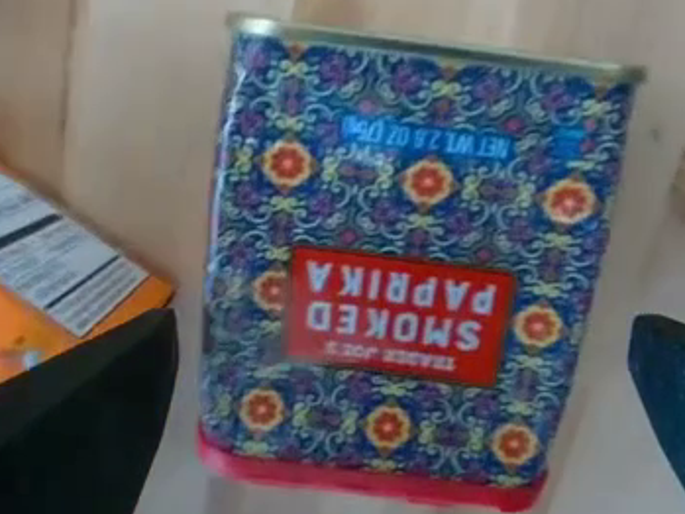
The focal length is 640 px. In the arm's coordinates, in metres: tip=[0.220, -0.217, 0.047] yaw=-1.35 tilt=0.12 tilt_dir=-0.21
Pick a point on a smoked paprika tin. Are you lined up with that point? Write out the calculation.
Smoked paprika tin: pixel (419, 155)
Where the gripper would land: (407, 338)
Gap right in the picture ≈ 0.001 m
Gap up in the picture ≈ 0.032 m
Picture right, in the arm's axes = (cos(yaw), sin(yaw)) = (cos(-1.35), sin(-1.35)) = (0.219, -0.976)
Picture up, in the arm's axes = (-sin(yaw), cos(yaw)) = (0.976, 0.219)
Move = gap right × picture right + gap up × picture up = 0.001 × (0.219, -0.976) + 0.032 × (0.976, 0.219) = (0.031, 0.006) m
New position = tip + move = (0.220, -0.217) + (0.031, 0.006) = (0.251, -0.211) m
Length of the move = √(0.031² + 0.006²) = 0.032 m
Lined up (within 0.02 m)? 0.032 ≥ 0.02, so no
